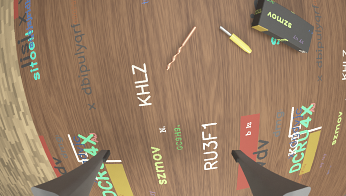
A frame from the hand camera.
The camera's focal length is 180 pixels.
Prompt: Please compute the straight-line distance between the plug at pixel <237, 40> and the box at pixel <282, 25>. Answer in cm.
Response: My estimate is 6.7 cm.

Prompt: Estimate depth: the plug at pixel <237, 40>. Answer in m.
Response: About 0.200 m from the camera.

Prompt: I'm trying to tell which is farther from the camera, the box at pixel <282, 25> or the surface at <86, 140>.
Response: The surface at <86, 140> is deeper.

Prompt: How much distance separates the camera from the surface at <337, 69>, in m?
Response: I'd say 0.213 m.

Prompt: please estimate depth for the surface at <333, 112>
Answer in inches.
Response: I'd say 9.2 in.

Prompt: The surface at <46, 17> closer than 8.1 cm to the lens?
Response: nope

